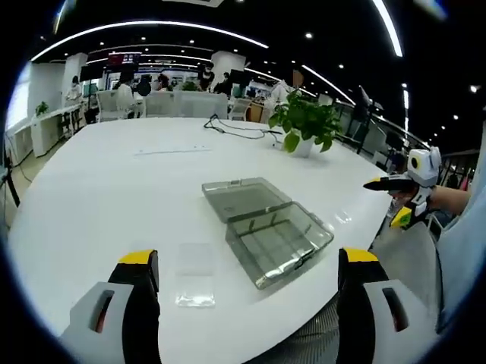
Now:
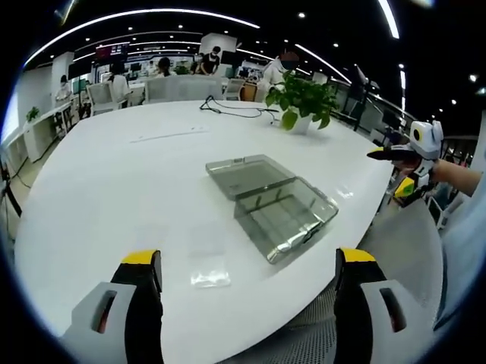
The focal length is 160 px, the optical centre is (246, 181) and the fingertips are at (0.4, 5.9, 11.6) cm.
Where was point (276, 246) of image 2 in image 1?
[264, 273]
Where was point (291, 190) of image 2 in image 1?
[287, 215]
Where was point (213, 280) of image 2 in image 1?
[197, 300]
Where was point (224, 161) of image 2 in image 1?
[221, 183]
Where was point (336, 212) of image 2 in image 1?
[331, 239]
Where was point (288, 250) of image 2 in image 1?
[278, 277]
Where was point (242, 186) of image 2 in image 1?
[237, 209]
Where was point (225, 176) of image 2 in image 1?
[220, 197]
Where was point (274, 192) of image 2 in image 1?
[269, 217]
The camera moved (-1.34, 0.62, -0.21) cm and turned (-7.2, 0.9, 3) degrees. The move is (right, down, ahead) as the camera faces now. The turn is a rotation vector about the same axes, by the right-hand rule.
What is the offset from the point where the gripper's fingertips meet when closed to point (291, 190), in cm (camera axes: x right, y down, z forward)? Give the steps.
In image 1: (287, 215)
Lens distortion: small
Without the rotation = (287, 215) rotated by (7.2, -0.9, -3) degrees = (285, 192)
Disparity in x = 285 − 291 = -6 px, too small to triangulate
Estimated depth ≈ 33.6 cm
Right of the camera ≈ 9.7 cm
Down from the camera ≈ 2.0 cm
From the fingertips = (right, down, depth) − fingertips = (9.7, 2.0, 33.6) − (0.4, 5.9, 11.6) = (9.3, -3.9, 22.0) cm
Between the fingers? no
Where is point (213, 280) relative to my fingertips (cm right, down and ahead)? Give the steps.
In image 1: (197, 300)
Lens distortion: too large to triangulate
Estimated depth ≈ 17.6 cm
Right of the camera ≈ -4.4 cm
Down from the camera ≈ 12.9 cm
From the fingertips = (right, down, depth) − fingertips = (-4.4, 12.9, 17.6) − (0.4, 5.9, 11.6) = (-4.8, 7.0, 6.0) cm
Between the fingers? no
